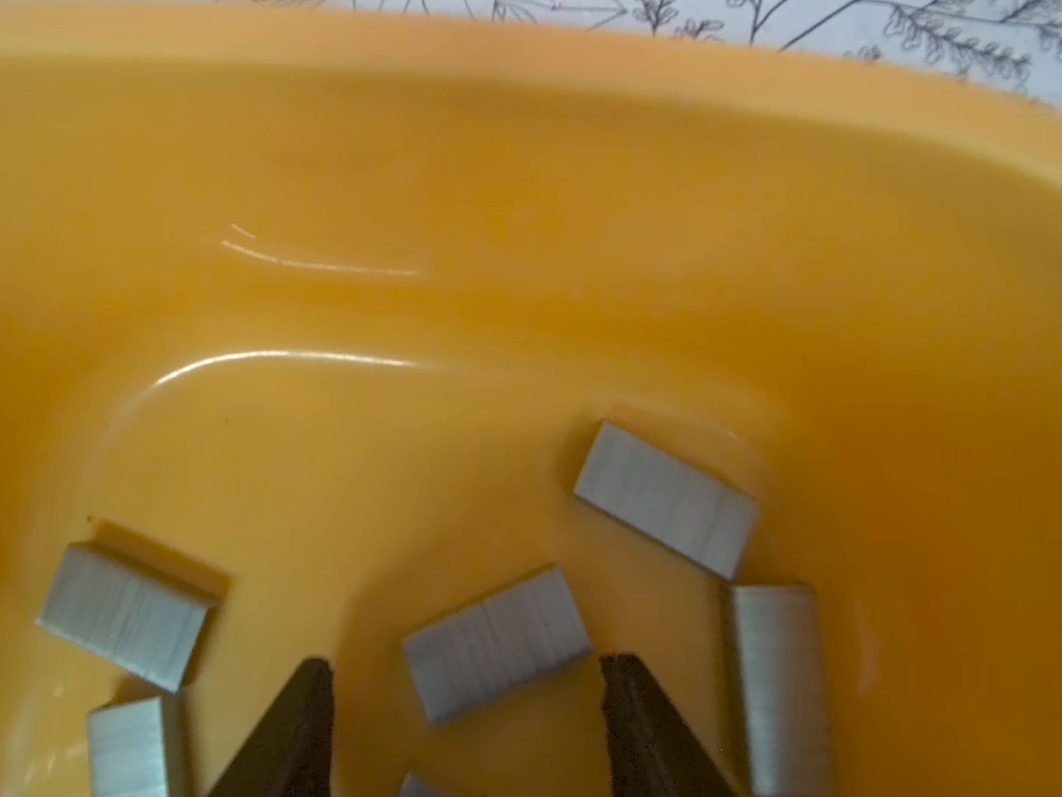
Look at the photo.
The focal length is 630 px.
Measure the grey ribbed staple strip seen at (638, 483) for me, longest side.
2.7 cm
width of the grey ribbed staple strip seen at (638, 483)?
1.2 cm
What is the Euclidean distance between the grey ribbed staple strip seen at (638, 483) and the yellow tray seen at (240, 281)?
6.9 cm
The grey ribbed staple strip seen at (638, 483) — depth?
10.0 cm
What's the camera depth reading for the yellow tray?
9.7 cm
